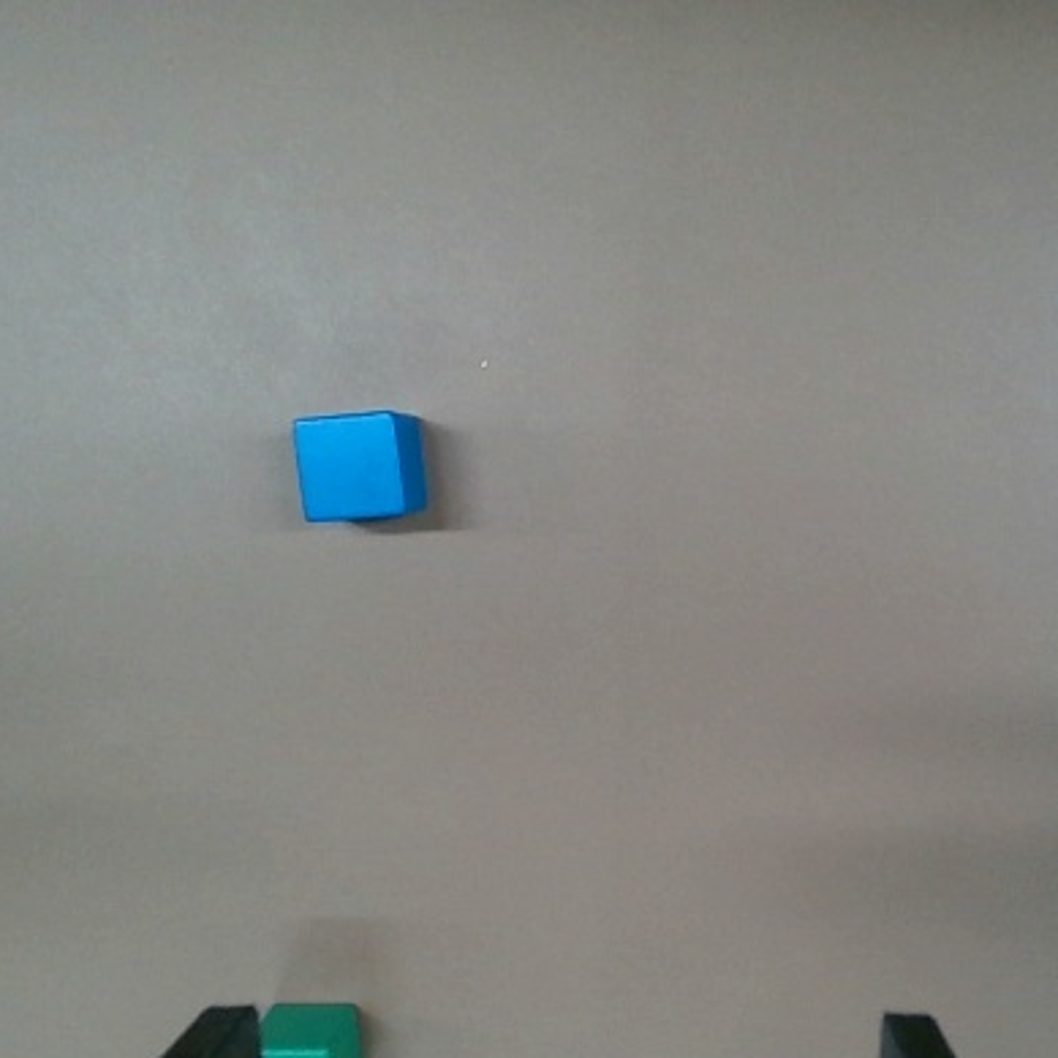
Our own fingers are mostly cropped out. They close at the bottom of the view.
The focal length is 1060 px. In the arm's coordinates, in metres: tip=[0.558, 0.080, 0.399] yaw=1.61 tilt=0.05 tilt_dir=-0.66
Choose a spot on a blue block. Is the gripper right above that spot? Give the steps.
Blue block: pixel (363, 463)
Going straight down, the gripper lands at: (647, 654)
Offset right in the image: about -0.129 m
Offset up in the image: about 0.101 m
Image right, in the arm's axes = (cos(yaw), sin(yaw)) = (cos(1.61), sin(1.61)) = (-0.039, 0.999)
Image up, in the arm's axes = (-sin(yaw), cos(yaw)) = (-0.999, -0.039)
Move = offset right * image right + offset up * image up = -0.129 * (-0.039, 0.999) + 0.101 * (-0.999, -0.039) = (-0.096, -0.133) m
New position = tip + move = (0.558, 0.080) + (-0.096, -0.133) = (0.462, -0.053) m
Length of the move = sqrt((-0.096)^2 + (-0.133)^2) = 0.164 m
Lined up (within 0.02 m)? 0.164 >= 0.02, so no
